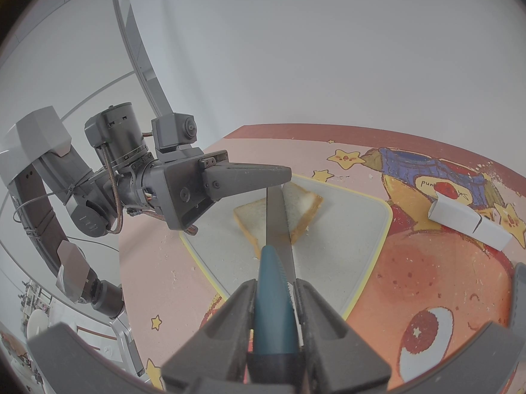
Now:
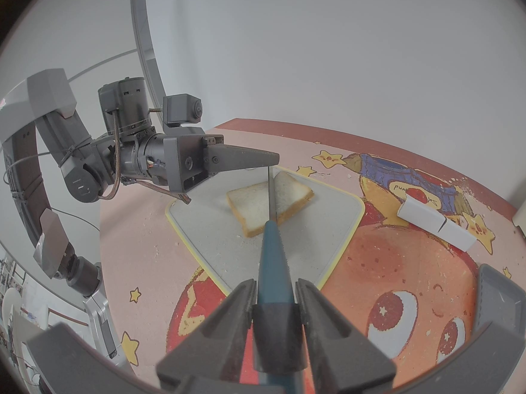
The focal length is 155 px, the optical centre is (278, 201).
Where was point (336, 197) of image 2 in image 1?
[359, 203]
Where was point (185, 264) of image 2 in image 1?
[202, 291]
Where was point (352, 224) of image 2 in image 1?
[380, 235]
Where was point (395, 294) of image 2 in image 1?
[430, 312]
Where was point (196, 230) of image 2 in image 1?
[211, 253]
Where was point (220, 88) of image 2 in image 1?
[223, 97]
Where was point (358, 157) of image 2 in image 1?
[377, 153]
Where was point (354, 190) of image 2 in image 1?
[377, 192]
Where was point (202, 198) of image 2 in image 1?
[213, 220]
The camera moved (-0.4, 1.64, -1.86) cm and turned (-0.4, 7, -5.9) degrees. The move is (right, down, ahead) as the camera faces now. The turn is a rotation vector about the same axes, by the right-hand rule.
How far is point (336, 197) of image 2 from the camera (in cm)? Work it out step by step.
In image 1: (359, 203)
Lens distortion: too large to triangulate
Depth ≈ 20.8 cm
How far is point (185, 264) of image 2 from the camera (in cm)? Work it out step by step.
In image 1: (202, 291)
Lens distortion: too large to triangulate
Depth ≈ 15.7 cm
